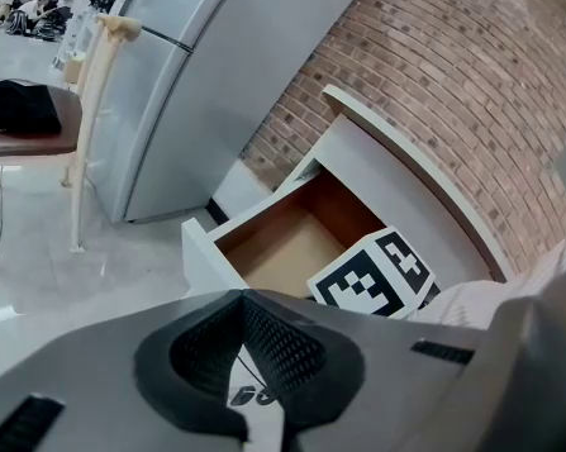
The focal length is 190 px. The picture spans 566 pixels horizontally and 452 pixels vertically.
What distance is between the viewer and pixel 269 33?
1.351 ft

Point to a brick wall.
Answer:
(443, 41)

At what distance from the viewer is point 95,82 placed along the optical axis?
0.566 feet

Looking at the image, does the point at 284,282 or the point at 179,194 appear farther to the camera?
the point at 179,194

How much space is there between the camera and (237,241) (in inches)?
11.54

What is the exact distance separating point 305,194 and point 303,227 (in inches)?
2.85

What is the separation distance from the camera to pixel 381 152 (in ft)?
0.83

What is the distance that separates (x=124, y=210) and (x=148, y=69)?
0.51 meters

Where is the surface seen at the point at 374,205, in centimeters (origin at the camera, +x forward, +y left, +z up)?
(27.6, -13.4, 2.7)

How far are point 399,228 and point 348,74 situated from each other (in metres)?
0.76

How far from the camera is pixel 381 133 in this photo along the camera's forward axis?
207mm

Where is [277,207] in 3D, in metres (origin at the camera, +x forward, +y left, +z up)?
(0.318, 0.008, 0.031)

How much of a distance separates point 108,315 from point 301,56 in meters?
1.18

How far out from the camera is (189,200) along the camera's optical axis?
0.87m

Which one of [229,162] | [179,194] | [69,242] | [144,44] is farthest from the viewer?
[229,162]

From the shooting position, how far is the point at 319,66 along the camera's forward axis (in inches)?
27.24

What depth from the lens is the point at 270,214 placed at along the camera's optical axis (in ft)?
1.05

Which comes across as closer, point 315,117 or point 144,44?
point 144,44
